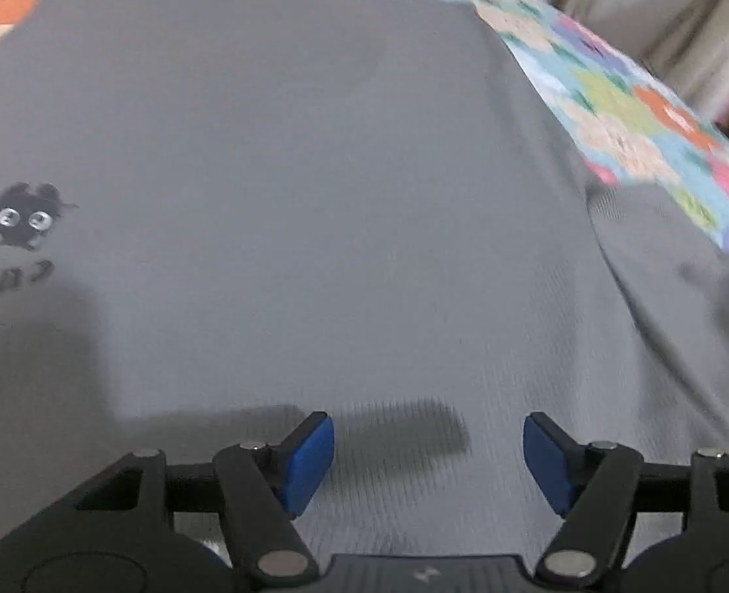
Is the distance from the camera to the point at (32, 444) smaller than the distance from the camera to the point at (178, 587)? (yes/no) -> No.
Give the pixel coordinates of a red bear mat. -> I don't see a red bear mat.
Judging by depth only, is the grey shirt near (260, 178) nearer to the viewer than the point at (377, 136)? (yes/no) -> Yes.
